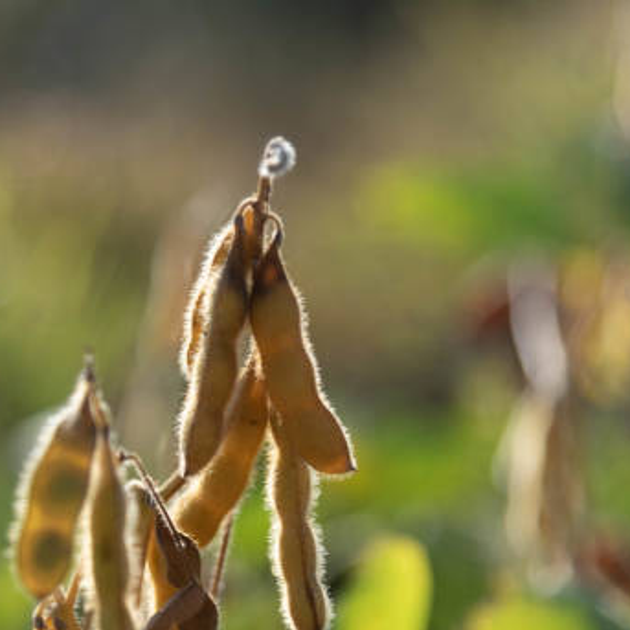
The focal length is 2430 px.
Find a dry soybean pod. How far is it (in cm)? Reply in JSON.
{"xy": [111, 553], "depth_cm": 38.4}
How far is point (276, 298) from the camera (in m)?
0.396
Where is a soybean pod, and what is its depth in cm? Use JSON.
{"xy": [215, 360], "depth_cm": 39.7}
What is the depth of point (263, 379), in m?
0.406
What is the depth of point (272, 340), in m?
0.398
